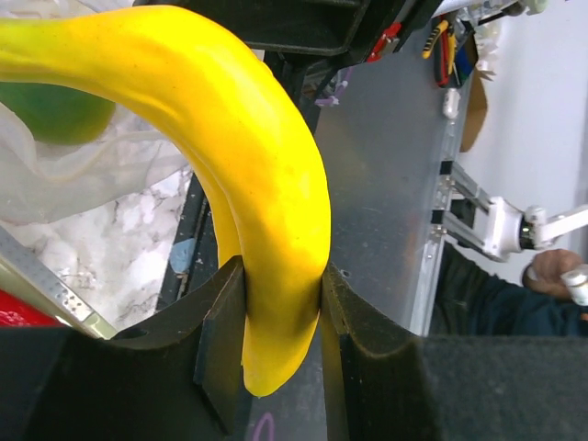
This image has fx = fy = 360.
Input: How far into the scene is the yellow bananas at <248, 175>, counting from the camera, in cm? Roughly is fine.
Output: I'd say 10 cm.
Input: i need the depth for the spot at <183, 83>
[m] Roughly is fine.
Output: Approximately 0.09 m.
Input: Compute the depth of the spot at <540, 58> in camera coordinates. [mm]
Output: Depth: 2167 mm.
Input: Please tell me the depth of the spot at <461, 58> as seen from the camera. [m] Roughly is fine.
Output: 0.77 m from the camera.
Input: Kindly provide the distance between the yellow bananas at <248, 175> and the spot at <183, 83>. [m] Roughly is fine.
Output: Best guess: 0.03 m.
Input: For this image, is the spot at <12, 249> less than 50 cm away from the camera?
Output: Yes
